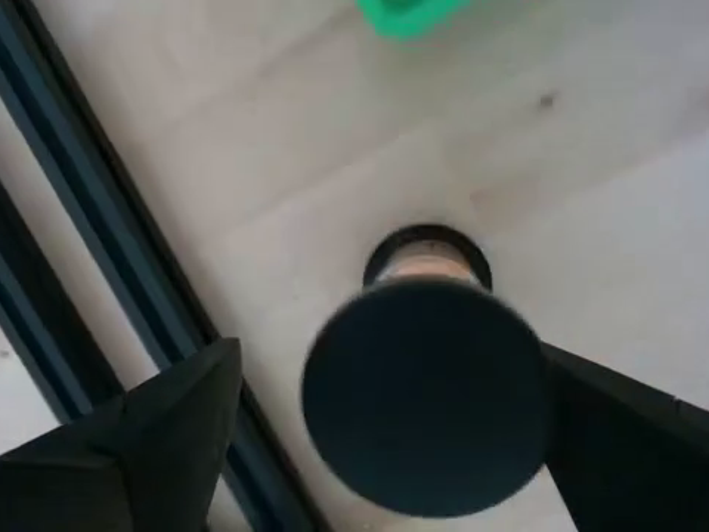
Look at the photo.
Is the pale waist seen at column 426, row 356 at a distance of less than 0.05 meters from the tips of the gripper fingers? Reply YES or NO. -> YES
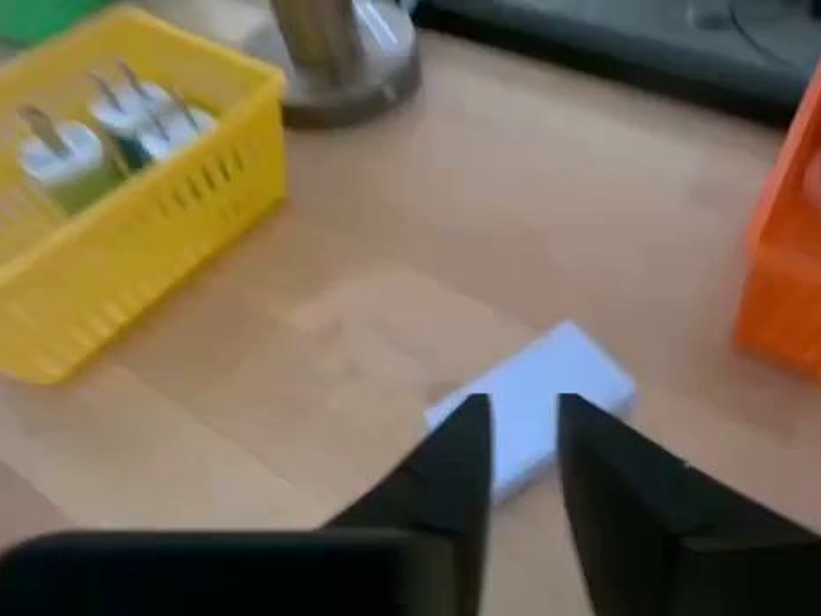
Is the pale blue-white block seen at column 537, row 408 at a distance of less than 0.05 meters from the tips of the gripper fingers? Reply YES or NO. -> NO
